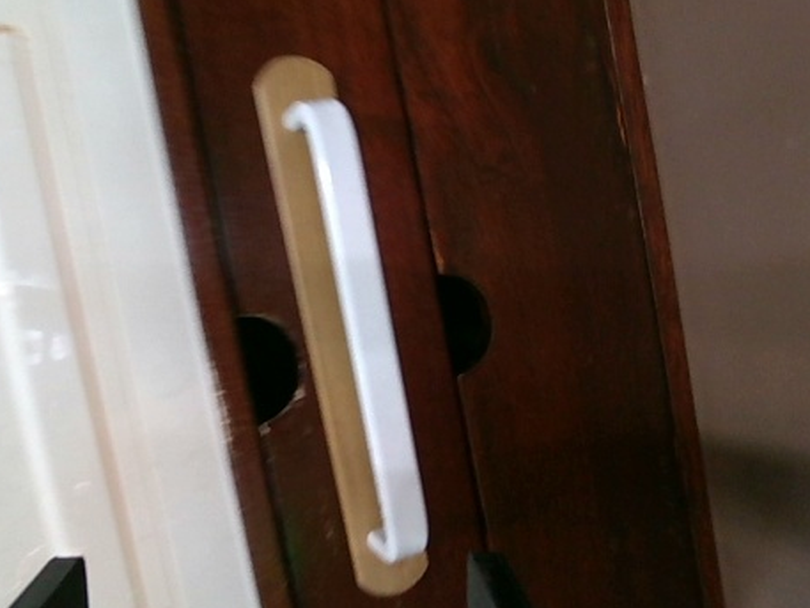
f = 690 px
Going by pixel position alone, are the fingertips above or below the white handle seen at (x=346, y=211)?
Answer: In the photo, the fingertips are below the white handle seen at (x=346, y=211).
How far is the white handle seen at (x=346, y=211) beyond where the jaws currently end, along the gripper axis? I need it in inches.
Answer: Close to 3.1 in.
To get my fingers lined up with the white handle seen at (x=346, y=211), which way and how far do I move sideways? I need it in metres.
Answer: About 0.021 m to the right.
